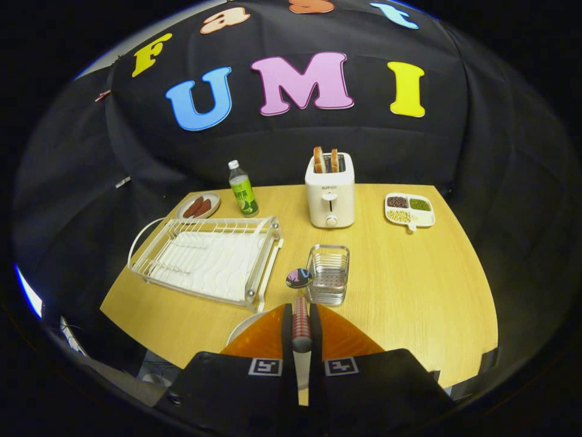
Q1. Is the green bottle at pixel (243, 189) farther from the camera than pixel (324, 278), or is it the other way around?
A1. the green bottle at pixel (243, 189)

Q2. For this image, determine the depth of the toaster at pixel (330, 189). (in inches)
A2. 17.9 in

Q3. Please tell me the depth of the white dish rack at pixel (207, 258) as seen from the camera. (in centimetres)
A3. 50.9 cm

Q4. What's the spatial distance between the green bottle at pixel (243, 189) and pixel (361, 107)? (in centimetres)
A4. 53.5 cm

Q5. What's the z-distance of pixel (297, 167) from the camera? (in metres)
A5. 0.795 m

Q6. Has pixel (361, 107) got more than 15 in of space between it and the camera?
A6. yes

